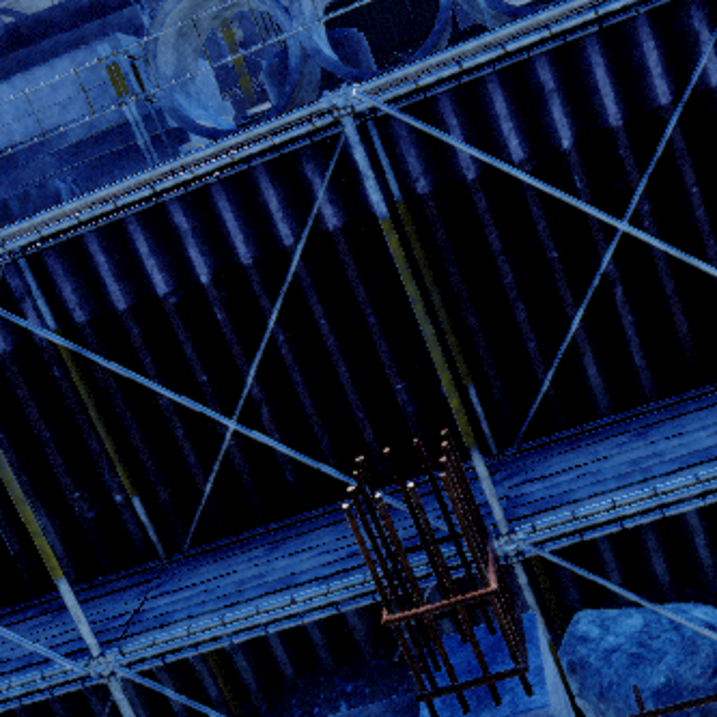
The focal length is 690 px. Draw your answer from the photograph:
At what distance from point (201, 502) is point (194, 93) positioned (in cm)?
484

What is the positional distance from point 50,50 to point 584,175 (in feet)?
29.0

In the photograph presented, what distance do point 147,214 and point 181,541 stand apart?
149 inches

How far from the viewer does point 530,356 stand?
719 centimetres

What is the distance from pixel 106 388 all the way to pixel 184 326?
1.21 metres

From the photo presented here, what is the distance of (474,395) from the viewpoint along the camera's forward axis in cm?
726

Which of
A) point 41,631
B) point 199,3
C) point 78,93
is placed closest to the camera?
point 199,3

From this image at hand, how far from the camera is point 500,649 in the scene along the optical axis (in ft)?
11.7

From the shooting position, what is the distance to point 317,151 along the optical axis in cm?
689

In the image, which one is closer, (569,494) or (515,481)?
(569,494)

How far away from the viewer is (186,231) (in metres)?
7.29

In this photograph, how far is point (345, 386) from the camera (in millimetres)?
7589

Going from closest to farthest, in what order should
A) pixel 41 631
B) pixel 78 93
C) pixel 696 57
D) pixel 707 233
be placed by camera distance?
1. pixel 696 57
2. pixel 707 233
3. pixel 41 631
4. pixel 78 93

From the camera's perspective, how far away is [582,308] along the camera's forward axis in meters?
6.88

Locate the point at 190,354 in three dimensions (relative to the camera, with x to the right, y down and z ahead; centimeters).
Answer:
(-180, -10, 772)

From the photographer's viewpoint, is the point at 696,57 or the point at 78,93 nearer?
the point at 696,57

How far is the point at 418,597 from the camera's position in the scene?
123 inches

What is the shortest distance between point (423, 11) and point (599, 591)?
2095 centimetres

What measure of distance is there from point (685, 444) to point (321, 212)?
4155 millimetres

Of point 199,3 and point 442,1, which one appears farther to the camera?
point 199,3

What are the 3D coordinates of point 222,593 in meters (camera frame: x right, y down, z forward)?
(-1.30, 2.25, 7.27)

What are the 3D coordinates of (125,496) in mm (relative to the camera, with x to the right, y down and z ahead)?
(-2636, 1510, 8408)

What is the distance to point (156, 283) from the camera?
24.7 feet
